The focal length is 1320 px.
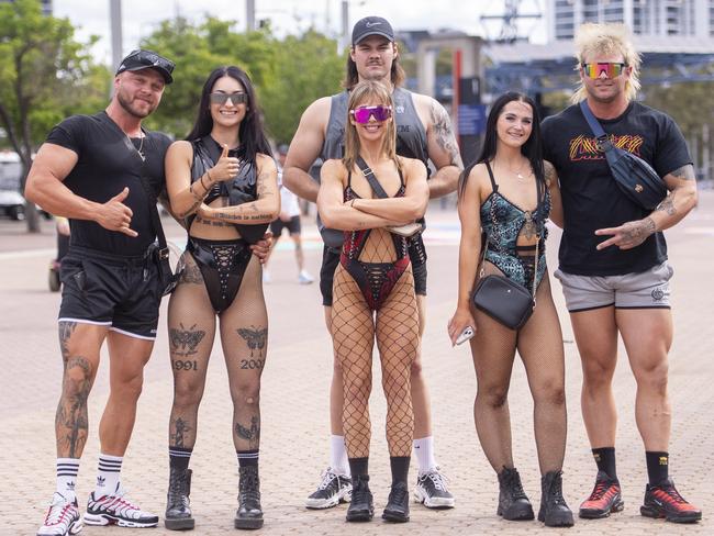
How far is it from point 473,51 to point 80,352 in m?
28.6

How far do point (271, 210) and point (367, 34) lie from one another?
1.01m

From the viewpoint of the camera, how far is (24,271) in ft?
72.0

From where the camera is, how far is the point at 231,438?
7867 mm

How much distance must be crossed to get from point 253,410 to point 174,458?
407 millimetres

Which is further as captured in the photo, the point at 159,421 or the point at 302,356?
the point at 302,356

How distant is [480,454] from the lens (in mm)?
7328

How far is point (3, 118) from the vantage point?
3478 centimetres

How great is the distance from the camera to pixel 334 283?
19.4 feet

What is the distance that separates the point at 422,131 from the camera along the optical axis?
6.28 m

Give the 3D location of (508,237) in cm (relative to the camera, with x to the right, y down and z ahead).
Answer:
(66, -13, 581)

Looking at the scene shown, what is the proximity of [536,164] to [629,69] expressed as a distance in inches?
25.3

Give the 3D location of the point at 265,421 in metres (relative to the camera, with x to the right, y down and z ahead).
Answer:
(-0.59, 0.98, 8.47)

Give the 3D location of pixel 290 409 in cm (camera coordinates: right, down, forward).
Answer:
(-45, 95, 888)

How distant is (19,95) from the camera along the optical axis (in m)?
34.3

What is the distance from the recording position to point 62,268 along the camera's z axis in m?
5.84

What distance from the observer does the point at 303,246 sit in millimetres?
26906

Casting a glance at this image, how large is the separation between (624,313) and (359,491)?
56.2 inches

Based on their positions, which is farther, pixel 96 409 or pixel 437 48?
pixel 437 48

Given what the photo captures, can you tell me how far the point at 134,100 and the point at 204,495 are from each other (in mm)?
1966

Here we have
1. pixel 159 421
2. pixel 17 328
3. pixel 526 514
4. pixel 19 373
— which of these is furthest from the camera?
pixel 17 328

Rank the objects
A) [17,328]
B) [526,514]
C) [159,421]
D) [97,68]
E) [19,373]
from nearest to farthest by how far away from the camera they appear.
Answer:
1. [526,514]
2. [159,421]
3. [19,373]
4. [17,328]
5. [97,68]

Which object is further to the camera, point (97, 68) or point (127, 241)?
point (97, 68)
